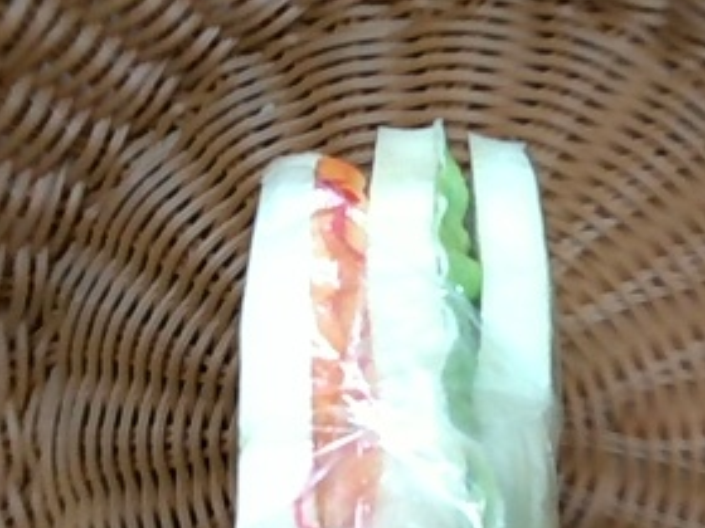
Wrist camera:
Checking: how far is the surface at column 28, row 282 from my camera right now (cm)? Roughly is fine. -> About 26 centimetres.
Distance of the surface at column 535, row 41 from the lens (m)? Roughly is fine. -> About 0.24 metres.
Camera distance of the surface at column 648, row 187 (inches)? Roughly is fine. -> About 9 inches.
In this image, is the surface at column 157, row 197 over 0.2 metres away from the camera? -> Yep.
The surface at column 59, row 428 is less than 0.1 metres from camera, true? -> Nope.
